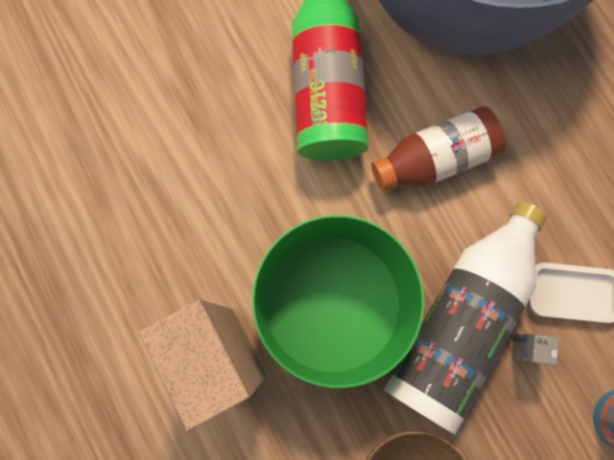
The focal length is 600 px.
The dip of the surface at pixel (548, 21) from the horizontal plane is 87 degrees.
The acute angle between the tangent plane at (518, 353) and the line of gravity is 0 degrees.
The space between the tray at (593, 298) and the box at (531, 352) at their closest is 20 millimeters.
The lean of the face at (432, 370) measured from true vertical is 66 degrees.
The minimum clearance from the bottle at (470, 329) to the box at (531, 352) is 14 millimeters.
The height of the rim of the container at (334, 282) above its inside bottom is 89 millimeters.
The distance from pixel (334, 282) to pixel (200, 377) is 220 millimeters.
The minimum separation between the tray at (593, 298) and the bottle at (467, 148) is 108 millimeters.
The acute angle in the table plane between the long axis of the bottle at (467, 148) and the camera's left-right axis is 23 degrees.
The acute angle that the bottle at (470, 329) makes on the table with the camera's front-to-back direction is 28 degrees.
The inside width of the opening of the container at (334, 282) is 133 millimeters.
